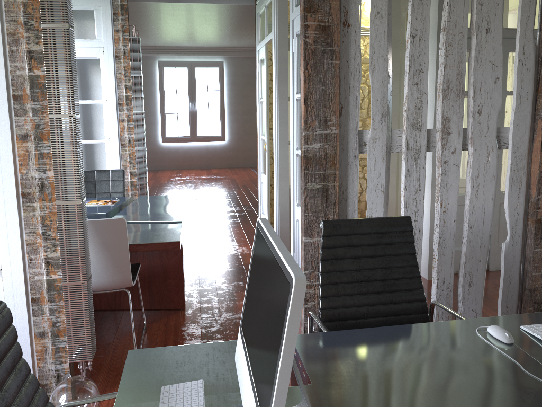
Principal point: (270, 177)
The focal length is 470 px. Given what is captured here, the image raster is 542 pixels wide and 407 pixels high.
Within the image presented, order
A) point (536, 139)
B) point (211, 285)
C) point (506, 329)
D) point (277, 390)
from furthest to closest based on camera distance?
point (211, 285) → point (536, 139) → point (506, 329) → point (277, 390)

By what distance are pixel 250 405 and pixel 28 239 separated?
1.61m

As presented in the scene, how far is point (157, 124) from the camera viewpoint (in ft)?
38.1

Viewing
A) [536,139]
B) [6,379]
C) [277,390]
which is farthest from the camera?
[536,139]

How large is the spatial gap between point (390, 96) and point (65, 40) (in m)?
1.55

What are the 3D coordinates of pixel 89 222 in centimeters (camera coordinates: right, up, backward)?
(-100, -25, -257)

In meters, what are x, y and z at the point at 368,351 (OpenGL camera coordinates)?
(0.31, -0.56, -1.51)

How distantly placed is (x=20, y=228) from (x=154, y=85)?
31.9ft

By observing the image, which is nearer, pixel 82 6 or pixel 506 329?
pixel 506 329

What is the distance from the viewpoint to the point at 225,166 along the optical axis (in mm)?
12041

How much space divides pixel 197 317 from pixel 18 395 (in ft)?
7.57

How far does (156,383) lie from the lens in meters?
1.34

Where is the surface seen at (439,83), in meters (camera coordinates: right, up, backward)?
(0.86, 0.47, -2.39)

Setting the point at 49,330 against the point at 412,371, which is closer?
the point at 412,371

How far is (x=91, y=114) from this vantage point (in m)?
5.47

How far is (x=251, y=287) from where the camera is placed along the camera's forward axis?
1.24 meters

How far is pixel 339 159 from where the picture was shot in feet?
7.69

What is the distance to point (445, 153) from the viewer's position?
244 centimetres

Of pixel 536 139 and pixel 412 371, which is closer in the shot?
pixel 412 371

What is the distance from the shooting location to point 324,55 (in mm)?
2216

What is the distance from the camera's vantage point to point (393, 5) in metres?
4.64

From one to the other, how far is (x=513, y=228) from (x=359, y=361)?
156cm

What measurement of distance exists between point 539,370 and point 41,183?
2092 millimetres
